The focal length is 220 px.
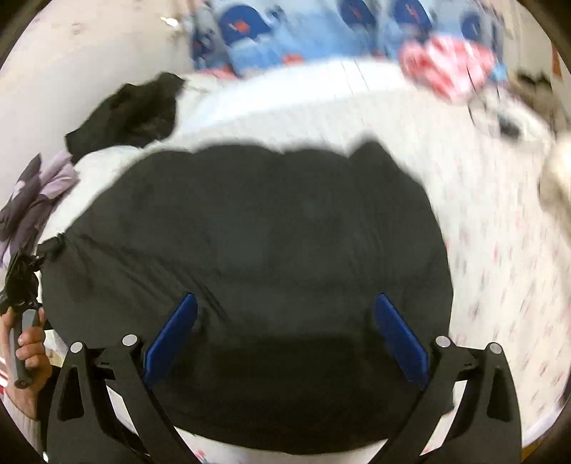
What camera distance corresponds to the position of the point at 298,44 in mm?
722

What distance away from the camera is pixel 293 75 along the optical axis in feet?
2.229

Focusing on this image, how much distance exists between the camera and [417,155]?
0.977 ft

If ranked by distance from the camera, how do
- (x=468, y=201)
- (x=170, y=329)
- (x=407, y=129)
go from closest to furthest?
(x=170, y=329)
(x=468, y=201)
(x=407, y=129)

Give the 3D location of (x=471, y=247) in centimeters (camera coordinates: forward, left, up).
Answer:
(17.5, -20.6, -1.8)

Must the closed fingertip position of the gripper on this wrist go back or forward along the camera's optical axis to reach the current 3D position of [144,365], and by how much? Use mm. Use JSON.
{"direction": "back", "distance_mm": 75}

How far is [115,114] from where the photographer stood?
0.538 metres

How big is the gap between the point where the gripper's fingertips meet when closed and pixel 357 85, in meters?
0.705

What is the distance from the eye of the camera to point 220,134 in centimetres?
55.5

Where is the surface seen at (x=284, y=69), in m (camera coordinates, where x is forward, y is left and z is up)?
(0.763, -0.006, 0.699)

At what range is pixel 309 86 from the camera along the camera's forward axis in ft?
2.000

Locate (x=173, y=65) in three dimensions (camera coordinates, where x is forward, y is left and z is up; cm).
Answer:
(90.2, 64.7, 98.5)

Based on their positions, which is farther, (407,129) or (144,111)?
(144,111)

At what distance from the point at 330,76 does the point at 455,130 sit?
1.542 feet

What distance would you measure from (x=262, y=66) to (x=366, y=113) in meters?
0.686

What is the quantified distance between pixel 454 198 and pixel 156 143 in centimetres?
87.0

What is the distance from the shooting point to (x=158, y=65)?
2.923 ft

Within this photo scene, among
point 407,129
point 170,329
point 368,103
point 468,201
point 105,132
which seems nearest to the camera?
point 170,329

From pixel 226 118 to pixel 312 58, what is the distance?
0.542m

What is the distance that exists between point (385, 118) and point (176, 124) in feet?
2.409

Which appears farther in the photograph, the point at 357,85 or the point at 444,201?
the point at 357,85

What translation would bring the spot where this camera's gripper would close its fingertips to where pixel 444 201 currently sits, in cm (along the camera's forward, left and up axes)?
(9.7, -20.6, 7.5)

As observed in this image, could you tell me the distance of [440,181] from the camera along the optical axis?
0.250 m

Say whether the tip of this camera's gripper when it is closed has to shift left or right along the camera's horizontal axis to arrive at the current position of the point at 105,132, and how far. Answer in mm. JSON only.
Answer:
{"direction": "left", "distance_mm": 665}

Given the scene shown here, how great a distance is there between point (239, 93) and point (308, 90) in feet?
0.888

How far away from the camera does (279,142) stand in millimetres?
426
